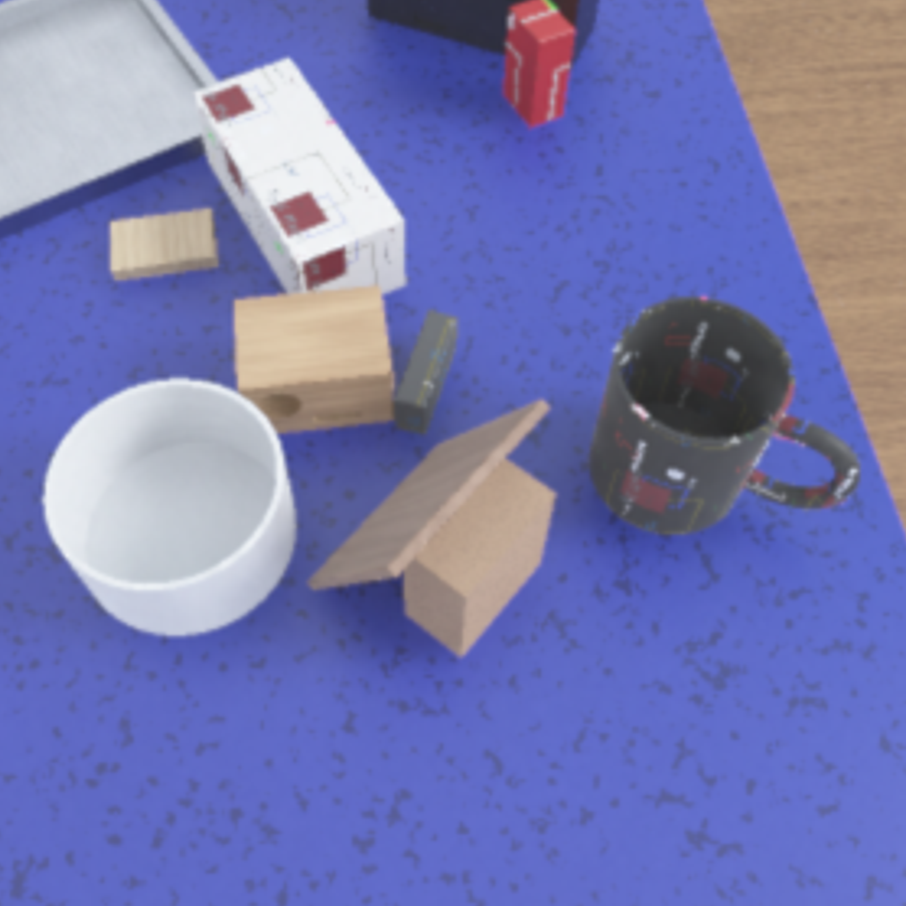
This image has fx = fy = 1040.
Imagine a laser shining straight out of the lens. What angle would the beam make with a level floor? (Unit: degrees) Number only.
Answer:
60
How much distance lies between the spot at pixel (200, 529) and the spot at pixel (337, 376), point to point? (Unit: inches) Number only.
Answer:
4
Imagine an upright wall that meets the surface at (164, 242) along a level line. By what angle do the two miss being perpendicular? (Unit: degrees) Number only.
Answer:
1
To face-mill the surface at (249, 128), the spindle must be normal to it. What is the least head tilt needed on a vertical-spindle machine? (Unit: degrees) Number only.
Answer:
0
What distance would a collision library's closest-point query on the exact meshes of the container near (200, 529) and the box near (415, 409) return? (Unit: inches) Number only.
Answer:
2
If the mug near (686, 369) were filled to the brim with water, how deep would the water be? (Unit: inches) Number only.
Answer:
3
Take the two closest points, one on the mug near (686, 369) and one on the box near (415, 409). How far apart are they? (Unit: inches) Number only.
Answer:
3
